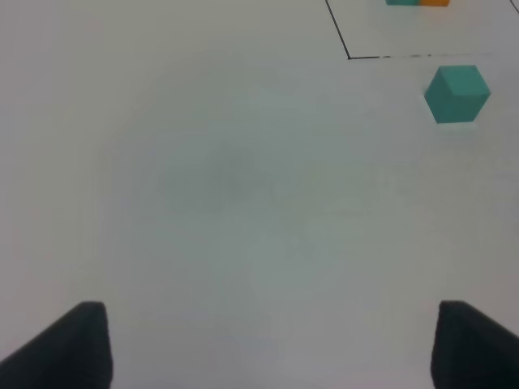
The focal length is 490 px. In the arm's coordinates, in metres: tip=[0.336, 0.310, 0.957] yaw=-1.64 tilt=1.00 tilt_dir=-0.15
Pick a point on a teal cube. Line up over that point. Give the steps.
Teal cube: at (458, 92)
Spot straight below the gripper: below the picture
Error right in the picture: about 0.209 m
Error up in the picture: about 0.297 m
Picture right, in the arm's axes = (cos(yaw), sin(yaw)) = (cos(-1.64), sin(-1.64)) = (-0.069, -0.998)
Picture up, in the arm's axes = (-sin(yaw), cos(yaw)) = (0.998, -0.069)
Move = error right * picture right + error up * picture up = 0.209 * (-0.069, -0.998) + 0.297 * (0.998, -0.069) = (0.282, -0.229) m
Target = tip + move = (0.336, 0.310) + (0.282, -0.229) = (0.618, 0.081) m
Length of the move = sqrt(0.282^2 + (-0.229)^2) = 0.363 m
Already lined up (within 0.02 m)? 0.363 >= 0.02, so no
